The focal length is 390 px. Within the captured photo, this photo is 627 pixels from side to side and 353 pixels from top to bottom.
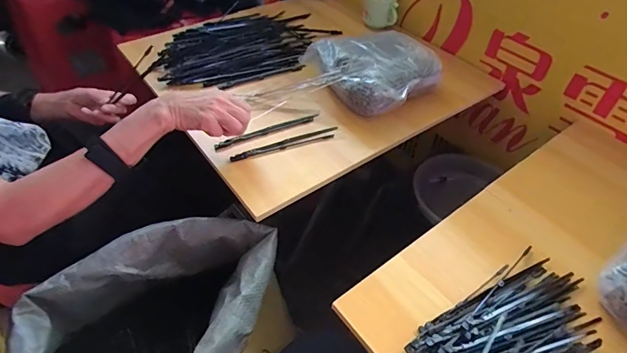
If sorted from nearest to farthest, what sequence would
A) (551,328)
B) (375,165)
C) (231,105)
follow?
1. (551,328)
2. (231,105)
3. (375,165)

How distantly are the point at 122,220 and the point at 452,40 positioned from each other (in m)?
0.787

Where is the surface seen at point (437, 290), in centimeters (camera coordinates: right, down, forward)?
(15.4, 14.1, 48.0)

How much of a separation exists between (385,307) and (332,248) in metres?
0.486

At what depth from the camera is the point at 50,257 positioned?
2.262 ft

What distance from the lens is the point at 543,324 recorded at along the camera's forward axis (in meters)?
0.424

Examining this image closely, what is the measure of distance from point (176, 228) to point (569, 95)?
737 millimetres

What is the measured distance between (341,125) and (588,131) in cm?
43.9

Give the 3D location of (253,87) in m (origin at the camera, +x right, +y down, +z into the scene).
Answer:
(-0.115, -0.171, 0.748)

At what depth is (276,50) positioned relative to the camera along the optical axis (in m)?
0.821

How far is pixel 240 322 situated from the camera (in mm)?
544

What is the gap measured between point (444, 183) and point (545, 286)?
44.1cm

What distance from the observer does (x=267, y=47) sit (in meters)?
0.815

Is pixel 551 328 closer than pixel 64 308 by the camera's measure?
Yes

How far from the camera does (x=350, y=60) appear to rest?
2.254 feet

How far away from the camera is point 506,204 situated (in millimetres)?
562

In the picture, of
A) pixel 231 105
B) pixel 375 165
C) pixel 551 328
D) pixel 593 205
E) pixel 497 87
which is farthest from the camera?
pixel 375 165

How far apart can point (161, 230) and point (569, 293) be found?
1.865 feet

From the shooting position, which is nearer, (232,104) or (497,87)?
(232,104)

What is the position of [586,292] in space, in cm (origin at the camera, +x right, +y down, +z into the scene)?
(32.9, 14.0, 46.2)

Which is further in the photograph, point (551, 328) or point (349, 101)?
point (349, 101)

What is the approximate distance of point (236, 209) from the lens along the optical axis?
3.108ft

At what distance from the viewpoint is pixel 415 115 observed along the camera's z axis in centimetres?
73.7
